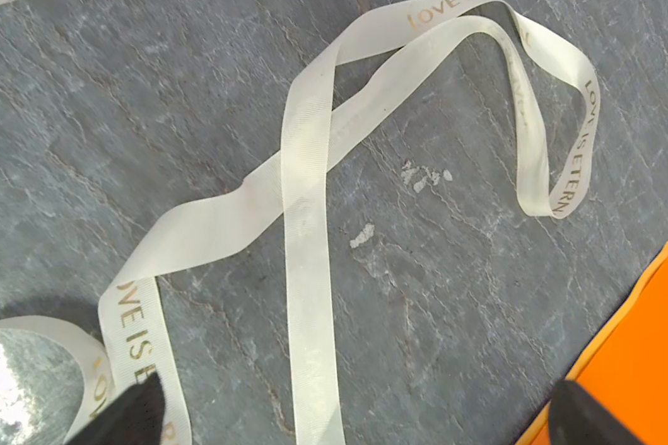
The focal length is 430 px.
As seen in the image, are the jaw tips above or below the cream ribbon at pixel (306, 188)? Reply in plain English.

The jaw tips appear below the cream ribbon at pixel (306, 188) in the image.

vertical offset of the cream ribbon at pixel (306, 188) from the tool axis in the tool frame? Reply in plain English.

Shift 25 mm down.

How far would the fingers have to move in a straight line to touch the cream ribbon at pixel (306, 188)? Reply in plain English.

Something like 143 mm.

